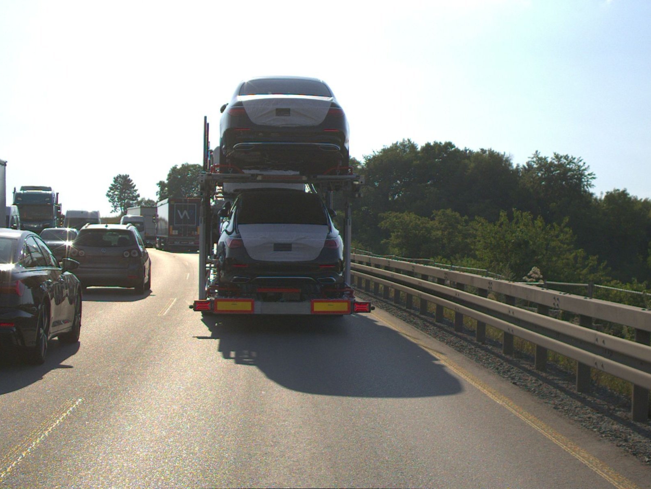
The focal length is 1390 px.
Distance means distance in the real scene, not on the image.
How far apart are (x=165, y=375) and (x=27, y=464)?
5489 millimetres

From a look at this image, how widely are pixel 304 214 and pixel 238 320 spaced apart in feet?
5.70

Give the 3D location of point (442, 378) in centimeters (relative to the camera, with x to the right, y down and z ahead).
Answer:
(120, 137, 1434)

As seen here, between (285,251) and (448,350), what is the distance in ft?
9.49

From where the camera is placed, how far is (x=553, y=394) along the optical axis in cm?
1316

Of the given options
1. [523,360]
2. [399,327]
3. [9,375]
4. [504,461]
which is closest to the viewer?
[504,461]

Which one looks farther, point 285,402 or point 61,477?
point 285,402

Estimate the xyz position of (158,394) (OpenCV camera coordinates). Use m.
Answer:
(-1.50, 1.34, 12.55)

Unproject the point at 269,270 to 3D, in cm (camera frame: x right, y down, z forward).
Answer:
(-84, 39, 2101)

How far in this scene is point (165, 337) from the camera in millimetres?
18847

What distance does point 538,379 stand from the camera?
14.4 meters

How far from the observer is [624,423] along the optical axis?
1137 centimetres

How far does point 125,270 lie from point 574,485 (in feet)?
73.7

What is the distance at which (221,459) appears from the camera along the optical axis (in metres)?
9.11

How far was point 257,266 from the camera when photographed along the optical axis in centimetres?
1923

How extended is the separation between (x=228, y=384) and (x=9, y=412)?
2930 mm

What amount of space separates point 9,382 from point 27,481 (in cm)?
511

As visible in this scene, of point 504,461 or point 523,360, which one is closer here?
point 504,461

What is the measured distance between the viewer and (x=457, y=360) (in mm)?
16358

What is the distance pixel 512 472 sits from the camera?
350 inches

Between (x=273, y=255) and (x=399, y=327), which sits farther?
(x=399, y=327)

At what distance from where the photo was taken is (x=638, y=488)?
8.32 metres

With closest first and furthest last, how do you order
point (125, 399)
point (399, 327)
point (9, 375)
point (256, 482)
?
point (256, 482) → point (125, 399) → point (9, 375) → point (399, 327)
